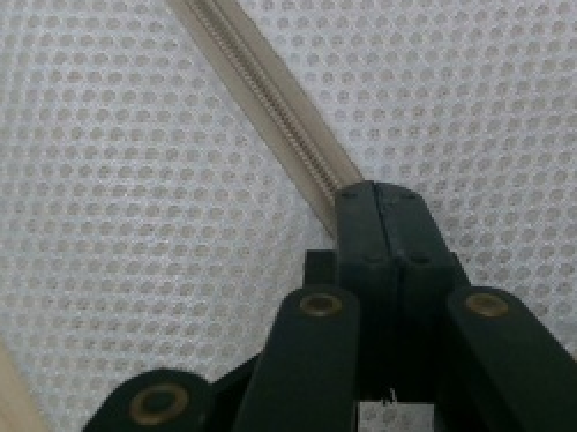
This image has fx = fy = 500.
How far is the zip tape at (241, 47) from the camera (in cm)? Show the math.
Physical size ≈ 1.4 cm
Opposite edges: (222, 77), (269, 44)
Size in the image = √((269 - 222)² + (77 - 44)²) = 57 px
Depth = focal length · physical size / size in the image = 500 · 1.4 / 57 = 12.3 cm
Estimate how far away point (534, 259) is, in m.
0.107
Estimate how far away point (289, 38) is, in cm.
12.1
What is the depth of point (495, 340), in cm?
6.2
